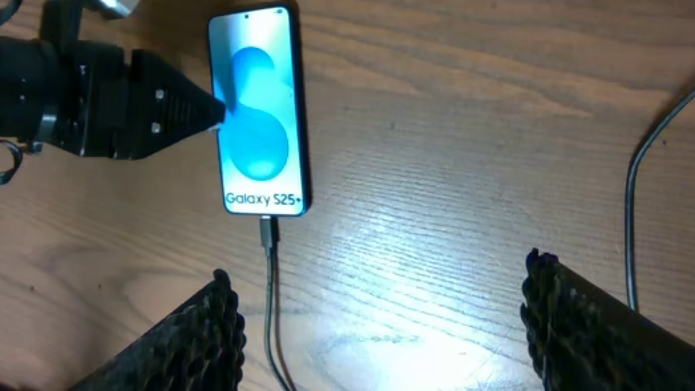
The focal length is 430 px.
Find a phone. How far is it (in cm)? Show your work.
Position in the image: (255, 40)
Edge pixels: (251, 6), (267, 215)
Size in the image = √((267 − 251)² + (215 − 6)²) = 210 px
True size ≈ 15.7 cm
Depth = focal length × true size / size in the image = 430 × 15.7 / 210 = 32.1 cm
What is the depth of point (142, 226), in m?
0.388
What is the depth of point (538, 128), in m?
0.276
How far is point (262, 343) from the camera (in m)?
0.363
